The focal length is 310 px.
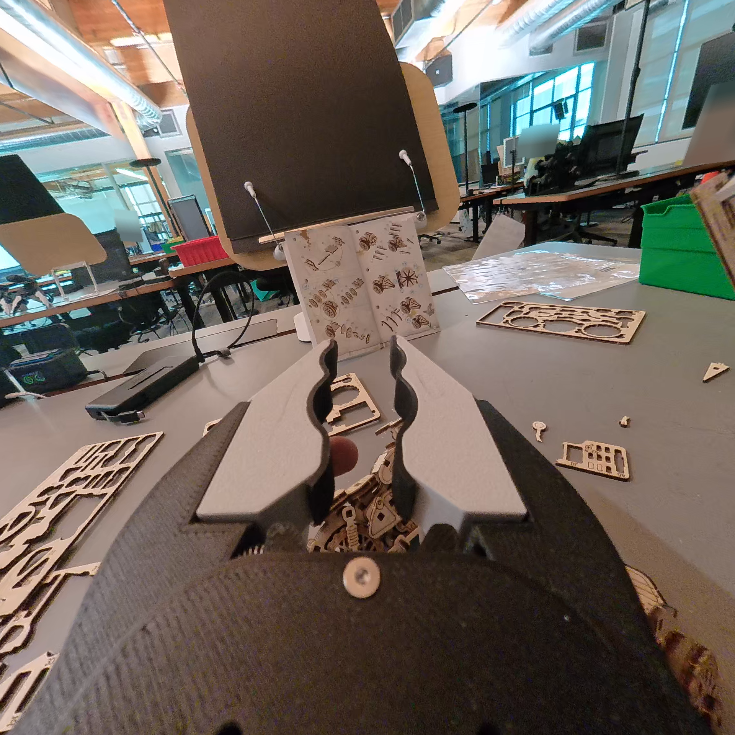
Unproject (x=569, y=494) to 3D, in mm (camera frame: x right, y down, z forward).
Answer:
(44, 28, 68)

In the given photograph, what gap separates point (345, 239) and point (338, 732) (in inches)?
16.27

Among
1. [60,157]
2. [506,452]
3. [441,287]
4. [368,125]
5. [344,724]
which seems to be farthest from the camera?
[60,157]

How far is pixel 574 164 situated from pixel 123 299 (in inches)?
113.11

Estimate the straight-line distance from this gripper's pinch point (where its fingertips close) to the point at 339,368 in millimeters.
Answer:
235

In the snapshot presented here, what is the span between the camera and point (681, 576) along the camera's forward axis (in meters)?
0.142

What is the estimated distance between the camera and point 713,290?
1.193ft

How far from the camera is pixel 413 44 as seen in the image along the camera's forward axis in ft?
14.101

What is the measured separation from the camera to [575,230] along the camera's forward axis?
10.211 ft

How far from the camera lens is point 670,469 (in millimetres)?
188

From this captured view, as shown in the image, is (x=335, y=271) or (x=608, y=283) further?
(x=608, y=283)

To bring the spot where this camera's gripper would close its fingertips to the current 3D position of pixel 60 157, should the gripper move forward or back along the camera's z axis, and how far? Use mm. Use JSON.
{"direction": "forward", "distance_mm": 4524}

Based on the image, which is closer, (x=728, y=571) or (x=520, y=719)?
(x=520, y=719)

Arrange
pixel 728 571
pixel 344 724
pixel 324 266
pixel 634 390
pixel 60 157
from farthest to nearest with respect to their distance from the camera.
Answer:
pixel 60 157 > pixel 324 266 > pixel 634 390 > pixel 728 571 > pixel 344 724

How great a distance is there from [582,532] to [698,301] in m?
0.476

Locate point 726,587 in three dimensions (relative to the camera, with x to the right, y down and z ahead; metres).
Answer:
(0.158, 0.097, 0.136)

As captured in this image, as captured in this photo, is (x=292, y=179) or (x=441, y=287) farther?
(x=441, y=287)

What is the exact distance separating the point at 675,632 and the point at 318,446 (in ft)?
0.464

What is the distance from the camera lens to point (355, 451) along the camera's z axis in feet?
0.473

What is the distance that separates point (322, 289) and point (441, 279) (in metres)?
0.348

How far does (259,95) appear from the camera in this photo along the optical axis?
404mm

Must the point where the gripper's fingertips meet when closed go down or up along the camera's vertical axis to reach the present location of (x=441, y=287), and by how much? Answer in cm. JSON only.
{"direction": "up", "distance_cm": 14.0}

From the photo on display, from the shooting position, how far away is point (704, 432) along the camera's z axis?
0.677ft

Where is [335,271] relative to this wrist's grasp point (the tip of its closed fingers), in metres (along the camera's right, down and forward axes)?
(-0.040, -0.107, 0.236)

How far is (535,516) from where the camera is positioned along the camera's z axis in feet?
0.208

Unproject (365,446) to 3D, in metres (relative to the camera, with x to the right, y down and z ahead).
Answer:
(-0.001, 0.065, 0.254)

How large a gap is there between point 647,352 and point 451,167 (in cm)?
34.8
